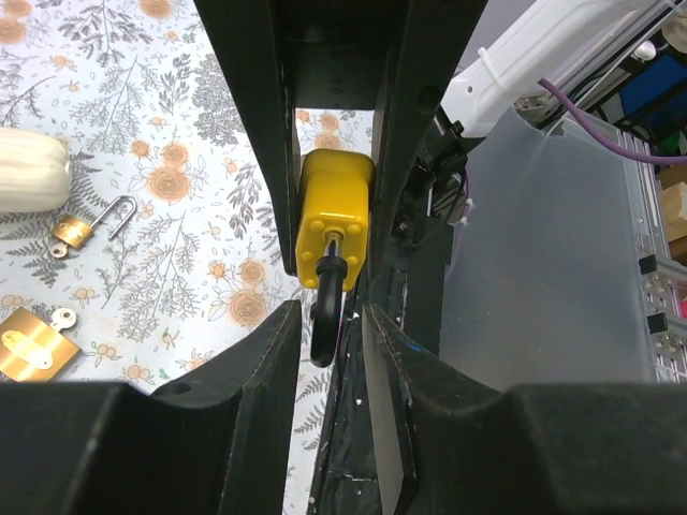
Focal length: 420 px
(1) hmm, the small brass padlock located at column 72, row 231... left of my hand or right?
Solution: Left.
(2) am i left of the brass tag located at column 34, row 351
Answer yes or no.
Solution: No.
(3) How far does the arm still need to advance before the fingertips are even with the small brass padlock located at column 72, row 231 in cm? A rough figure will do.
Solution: 21 cm.
